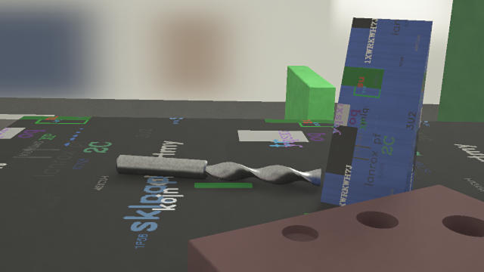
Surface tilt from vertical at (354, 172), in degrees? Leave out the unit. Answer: 20
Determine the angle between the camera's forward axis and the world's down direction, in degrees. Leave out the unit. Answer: 75
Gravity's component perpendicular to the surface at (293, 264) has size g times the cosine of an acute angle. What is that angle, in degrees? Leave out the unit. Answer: 0
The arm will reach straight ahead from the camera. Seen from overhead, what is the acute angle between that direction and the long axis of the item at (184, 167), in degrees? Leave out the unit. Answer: 83
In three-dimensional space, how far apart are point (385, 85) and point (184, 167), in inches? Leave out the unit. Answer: 5
